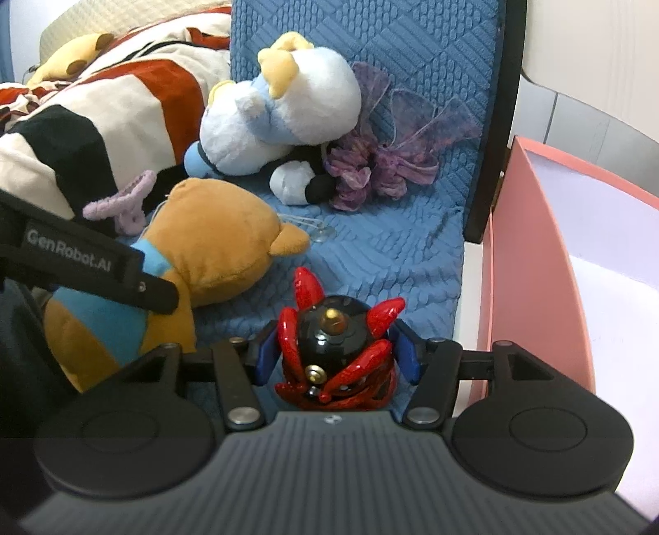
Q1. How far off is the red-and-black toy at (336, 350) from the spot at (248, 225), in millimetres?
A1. 111

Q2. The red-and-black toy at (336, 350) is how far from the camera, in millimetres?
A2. 111

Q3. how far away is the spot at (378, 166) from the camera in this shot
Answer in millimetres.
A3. 304

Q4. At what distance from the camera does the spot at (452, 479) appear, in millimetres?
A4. 41

